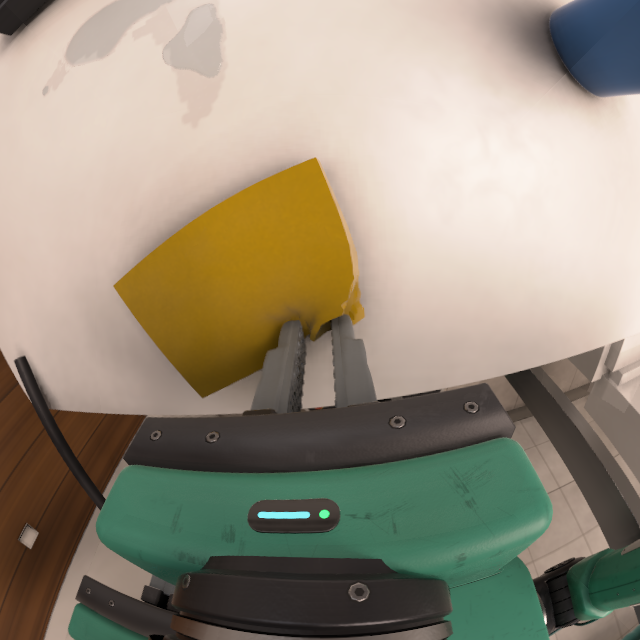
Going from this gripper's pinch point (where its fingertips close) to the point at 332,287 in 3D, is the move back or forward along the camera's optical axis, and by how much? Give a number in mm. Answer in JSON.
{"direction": "back", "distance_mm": 25}

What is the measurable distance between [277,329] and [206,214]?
0.075m

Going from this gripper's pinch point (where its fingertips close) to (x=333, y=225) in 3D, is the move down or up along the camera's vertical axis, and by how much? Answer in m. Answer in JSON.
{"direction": "up", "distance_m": 0.050}

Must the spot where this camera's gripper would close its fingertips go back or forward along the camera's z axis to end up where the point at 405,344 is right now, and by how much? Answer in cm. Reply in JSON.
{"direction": "forward", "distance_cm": 2.8}

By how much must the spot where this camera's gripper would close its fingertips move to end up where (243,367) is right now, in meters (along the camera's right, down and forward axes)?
(-0.044, 0.021, -0.001)

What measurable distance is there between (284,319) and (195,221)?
0.072 m

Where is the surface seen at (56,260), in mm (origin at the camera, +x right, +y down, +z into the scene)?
(-218, -49, 163)

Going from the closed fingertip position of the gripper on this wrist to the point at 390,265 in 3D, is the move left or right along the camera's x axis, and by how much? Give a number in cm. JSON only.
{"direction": "right", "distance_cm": 4.4}

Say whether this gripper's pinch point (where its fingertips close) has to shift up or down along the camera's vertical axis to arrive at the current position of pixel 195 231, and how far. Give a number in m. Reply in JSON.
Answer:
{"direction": "up", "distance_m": 0.050}

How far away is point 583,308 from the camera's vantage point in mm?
178

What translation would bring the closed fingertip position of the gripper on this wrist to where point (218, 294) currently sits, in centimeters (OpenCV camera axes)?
(-5.2, -2.0, -2.2)

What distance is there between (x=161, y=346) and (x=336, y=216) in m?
0.123

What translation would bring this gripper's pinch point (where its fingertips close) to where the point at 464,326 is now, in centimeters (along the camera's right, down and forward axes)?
(10.4, -0.3, 2.2)

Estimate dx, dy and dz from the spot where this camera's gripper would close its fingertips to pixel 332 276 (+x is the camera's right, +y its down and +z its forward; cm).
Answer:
(0.7, -2.8, -2.8)

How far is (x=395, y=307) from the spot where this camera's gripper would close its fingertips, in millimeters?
54

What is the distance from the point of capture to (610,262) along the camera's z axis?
0.515ft

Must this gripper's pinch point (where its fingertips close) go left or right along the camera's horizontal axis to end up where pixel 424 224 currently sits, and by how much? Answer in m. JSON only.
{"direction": "right", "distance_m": 0.063}

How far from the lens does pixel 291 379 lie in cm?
11.3

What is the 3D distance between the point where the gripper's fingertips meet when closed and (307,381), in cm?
5.8

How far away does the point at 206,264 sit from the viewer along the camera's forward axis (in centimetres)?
13.5
